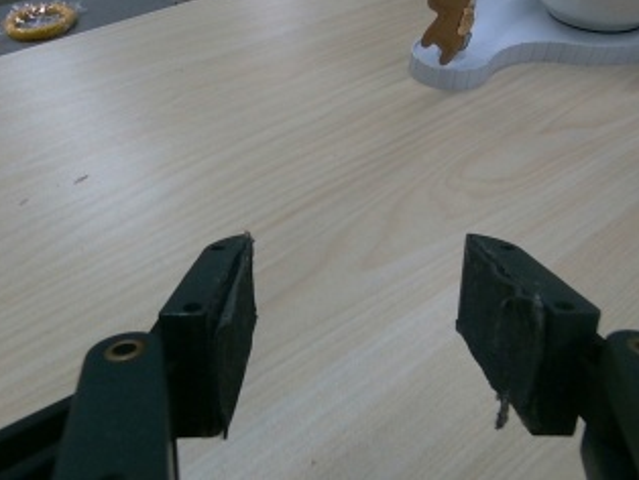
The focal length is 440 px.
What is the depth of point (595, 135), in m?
0.275
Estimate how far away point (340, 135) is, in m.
0.282
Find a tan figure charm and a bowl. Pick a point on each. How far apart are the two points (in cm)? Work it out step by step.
Tan figure charm: pixel (448, 33), depth ~ 30.2 cm
Bowl: pixel (595, 11), depth ~ 31.2 cm
Gap in the image plane ~ 11.0 cm
Depth gap = 31.2 - 30.2 = 1.0 cm
Distance = sqrt(gap in the image plane**2 + depth gap**2) = sqrt(11.0**2 + 1.0**2) = 11.0 cm
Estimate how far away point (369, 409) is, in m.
0.170
